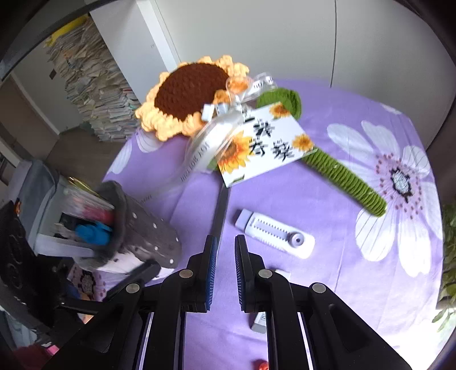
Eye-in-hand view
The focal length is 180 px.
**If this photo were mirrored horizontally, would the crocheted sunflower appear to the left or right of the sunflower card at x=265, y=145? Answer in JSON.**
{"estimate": "right"}

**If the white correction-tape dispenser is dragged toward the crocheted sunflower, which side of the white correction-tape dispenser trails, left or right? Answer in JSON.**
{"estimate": "right"}

